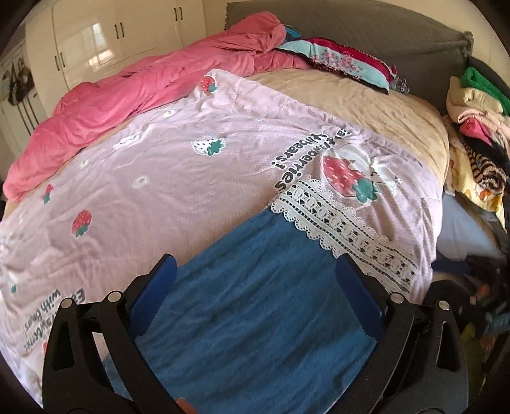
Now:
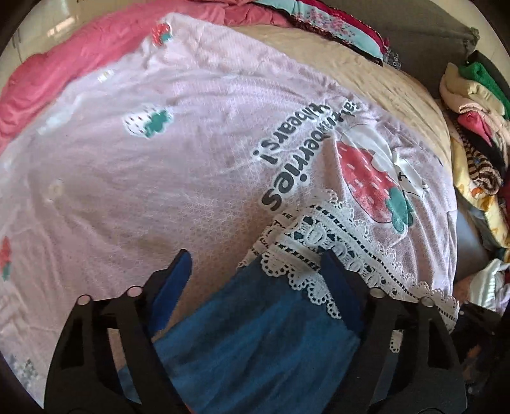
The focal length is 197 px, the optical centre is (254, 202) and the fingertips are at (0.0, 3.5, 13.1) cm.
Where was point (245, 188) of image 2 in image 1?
[266, 180]
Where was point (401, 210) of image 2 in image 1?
[366, 191]
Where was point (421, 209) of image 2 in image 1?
[386, 191]
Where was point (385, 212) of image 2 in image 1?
[351, 191]
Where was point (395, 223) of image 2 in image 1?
[359, 197]
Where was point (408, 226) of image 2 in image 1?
[372, 200]
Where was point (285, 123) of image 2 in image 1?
[291, 147]
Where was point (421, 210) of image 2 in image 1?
[387, 192]
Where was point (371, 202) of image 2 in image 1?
[342, 186]
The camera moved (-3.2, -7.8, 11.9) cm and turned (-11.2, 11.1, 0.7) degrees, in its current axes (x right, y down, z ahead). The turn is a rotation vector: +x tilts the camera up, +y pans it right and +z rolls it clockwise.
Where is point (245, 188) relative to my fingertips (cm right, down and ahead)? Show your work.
Match in image 1: (266, 180)
Lens distortion: small
Without the rotation = (266, 180) rotated by (11.2, -11.1, -0.7) degrees = (227, 139)
Shift in y = 139 − 188 = -49 px
Pixels from centre = 139 − 202 = -63 px
Depth = (focal length × move down − pixels from centre × move ahead) / shift = (197 × (-7.8) − (-63) × 11.9) / (-49) = (-1536.6 − (-749.7)) / (-49) = -786.9 / (-49) = 16.1 cm
Right of the camera = (x − centre x) × depth / focal length = (245 − 254) × 16.1 / 197 = -0.7 cm
Down from the camera = (y − centre y) × depth / focal length = (188 − 202) × 16.1 / 197 = -1.1 cm
Offset = (right, down, depth) − fingertips = (-0.7, -1.1, 16.1) − (0.0, 3.5, 13.1) = (-0.7, -4.6, 3.0) cm
Between the fingers? no
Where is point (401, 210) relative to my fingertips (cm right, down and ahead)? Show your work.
Match in image 1: (366, 191)
Lens distortion: too large to triangulate
Estimated depth ≈ 15.4 cm
Right of the camera ≈ 14.4 cm
Down from the camera ≈ 0.8 cm
Offset = (right, down, depth) − fingertips = (14.4, 0.8, 15.4) − (0.0, 3.5, 13.1) = (14.4, -2.7, 2.3) cm
Between the fingers? no
